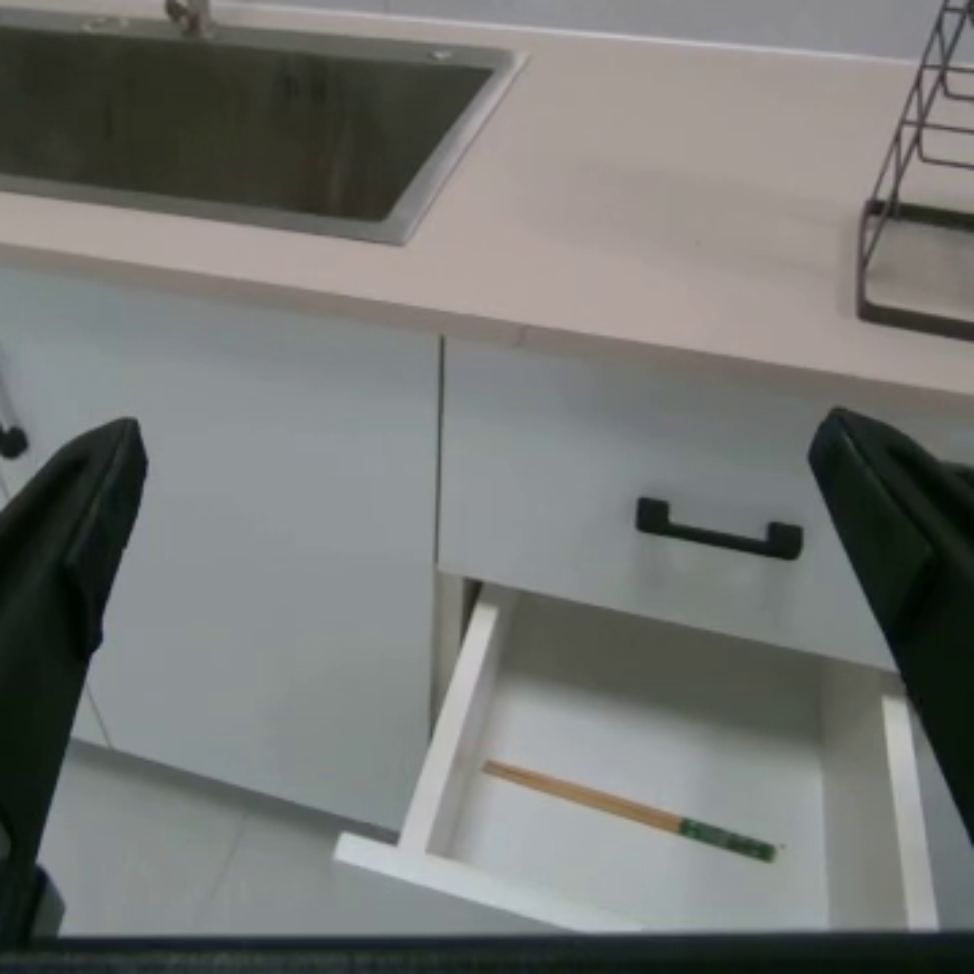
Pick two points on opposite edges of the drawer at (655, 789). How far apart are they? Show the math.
Actual size ≈ 32.4 cm
Edge pixels: (434, 741), (923, 848)
Apparent size = √((923 - 434)² + (848 - 741)²) = 501 px
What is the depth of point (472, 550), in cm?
65.4
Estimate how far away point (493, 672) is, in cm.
75.3
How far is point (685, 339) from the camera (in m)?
0.49
